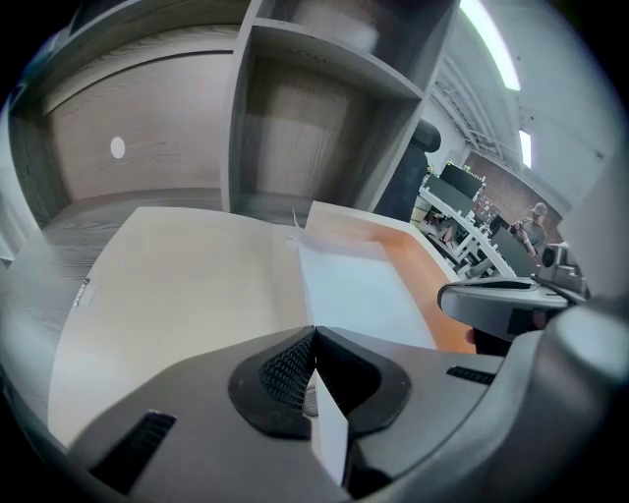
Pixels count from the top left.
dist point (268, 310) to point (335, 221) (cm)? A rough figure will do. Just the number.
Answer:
17
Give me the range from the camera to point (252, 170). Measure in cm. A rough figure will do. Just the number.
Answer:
29
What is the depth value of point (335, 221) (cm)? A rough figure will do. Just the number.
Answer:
24
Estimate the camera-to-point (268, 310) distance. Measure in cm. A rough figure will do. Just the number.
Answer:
15
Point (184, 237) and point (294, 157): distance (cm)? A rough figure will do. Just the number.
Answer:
26
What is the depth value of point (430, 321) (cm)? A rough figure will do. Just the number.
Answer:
18
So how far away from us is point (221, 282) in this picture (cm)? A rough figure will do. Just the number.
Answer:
15
